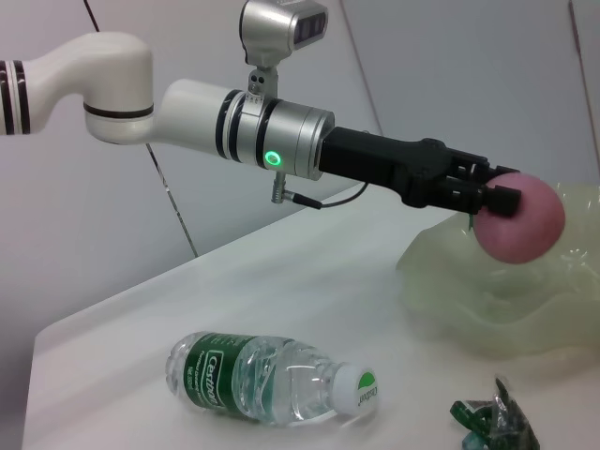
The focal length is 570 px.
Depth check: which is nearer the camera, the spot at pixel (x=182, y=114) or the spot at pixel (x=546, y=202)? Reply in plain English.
For the spot at pixel (x=182, y=114) versus the spot at pixel (x=546, y=202), closer to the camera is the spot at pixel (x=546, y=202).
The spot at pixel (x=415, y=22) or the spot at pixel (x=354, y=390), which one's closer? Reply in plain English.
Comparing the spot at pixel (x=354, y=390) with the spot at pixel (x=415, y=22), the nearer to the camera is the spot at pixel (x=354, y=390).
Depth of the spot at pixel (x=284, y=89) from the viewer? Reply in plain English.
From the viewpoint of this photo, the spot at pixel (x=284, y=89) is 86.6 cm away.
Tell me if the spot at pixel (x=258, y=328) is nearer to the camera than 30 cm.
Nope.
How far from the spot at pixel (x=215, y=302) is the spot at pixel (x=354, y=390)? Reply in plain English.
Going straight from the spot at pixel (x=354, y=390) to the spot at pixel (x=215, y=302) covers 34.4 cm.
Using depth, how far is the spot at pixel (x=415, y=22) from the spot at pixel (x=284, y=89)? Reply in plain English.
The spot at pixel (x=415, y=22) and the spot at pixel (x=284, y=89) sit about 22.7 cm from each other.
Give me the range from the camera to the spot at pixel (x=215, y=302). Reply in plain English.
The spot at pixel (x=215, y=302) sits 67.9 cm from the camera.
